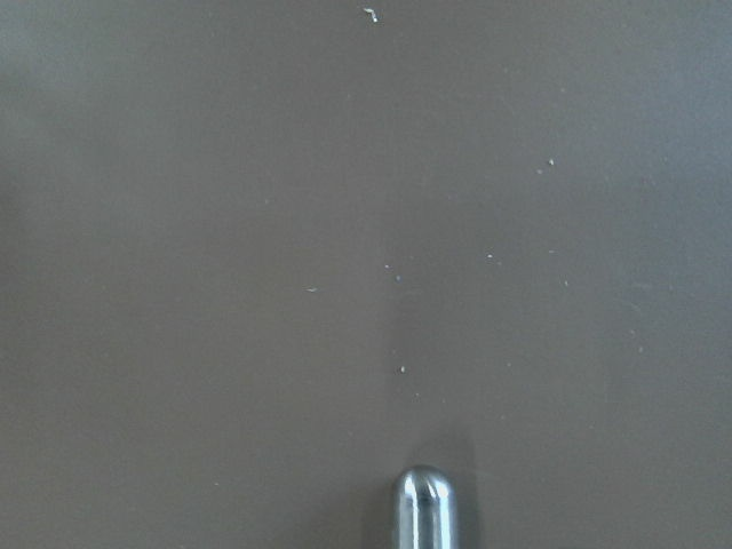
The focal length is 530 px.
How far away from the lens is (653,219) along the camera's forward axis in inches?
8.79

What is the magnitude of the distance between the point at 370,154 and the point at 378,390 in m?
0.098

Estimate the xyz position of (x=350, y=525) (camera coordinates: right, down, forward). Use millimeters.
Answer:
(-6, 97, 208)

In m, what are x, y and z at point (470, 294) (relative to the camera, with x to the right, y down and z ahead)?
(0.043, 0.007, 0.219)

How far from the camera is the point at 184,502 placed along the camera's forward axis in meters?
0.208

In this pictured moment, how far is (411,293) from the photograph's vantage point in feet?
0.717

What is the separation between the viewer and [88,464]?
20.9cm

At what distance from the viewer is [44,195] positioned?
22.1 centimetres

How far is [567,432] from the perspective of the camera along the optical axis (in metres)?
0.213

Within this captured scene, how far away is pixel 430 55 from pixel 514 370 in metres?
0.138

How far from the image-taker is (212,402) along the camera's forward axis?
0.213m

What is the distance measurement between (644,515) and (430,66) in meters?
0.204

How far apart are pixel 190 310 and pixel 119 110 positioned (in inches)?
3.59

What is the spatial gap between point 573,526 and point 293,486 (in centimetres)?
11.2

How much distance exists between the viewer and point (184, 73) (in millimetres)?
228

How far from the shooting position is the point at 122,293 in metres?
0.217

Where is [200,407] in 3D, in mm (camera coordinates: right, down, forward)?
(-66, 52, 212)

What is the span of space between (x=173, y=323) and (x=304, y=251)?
6.1cm
